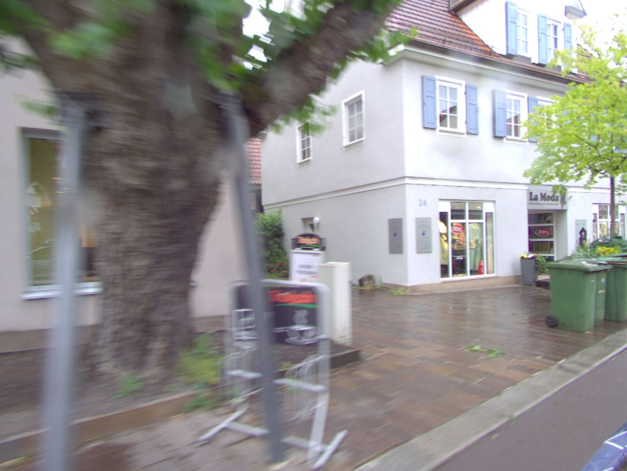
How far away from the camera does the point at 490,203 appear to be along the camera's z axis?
500 inches

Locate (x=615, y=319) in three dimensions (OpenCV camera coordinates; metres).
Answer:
(5.28, 1.41, 7.74)

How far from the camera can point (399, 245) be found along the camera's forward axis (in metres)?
11.3

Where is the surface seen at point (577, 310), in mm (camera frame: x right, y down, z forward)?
(4168, 1144, 6967)

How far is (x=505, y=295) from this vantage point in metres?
10.5

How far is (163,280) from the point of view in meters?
3.26

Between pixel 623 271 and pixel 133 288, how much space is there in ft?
26.6

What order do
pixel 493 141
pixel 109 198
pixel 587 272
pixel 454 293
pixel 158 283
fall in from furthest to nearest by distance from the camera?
pixel 493 141
pixel 454 293
pixel 587 272
pixel 158 283
pixel 109 198

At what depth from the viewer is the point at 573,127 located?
8773 mm

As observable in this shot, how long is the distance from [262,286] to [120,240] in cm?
930

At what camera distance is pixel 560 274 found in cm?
715

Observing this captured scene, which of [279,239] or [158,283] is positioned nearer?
[158,283]

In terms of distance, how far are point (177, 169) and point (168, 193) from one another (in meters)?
0.19

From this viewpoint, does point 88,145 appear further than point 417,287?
No

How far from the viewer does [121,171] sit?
2.52 m

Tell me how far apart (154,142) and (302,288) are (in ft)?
14.1

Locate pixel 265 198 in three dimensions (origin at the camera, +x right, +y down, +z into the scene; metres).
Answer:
(-2.18, -1.59, 18.71)

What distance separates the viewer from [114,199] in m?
2.96

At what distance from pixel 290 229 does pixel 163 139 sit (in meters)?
14.5

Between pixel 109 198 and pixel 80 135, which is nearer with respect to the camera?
pixel 80 135

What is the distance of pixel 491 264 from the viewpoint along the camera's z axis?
42.8 ft

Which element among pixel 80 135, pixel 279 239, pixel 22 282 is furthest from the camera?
pixel 279 239

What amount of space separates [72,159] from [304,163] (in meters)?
13.2
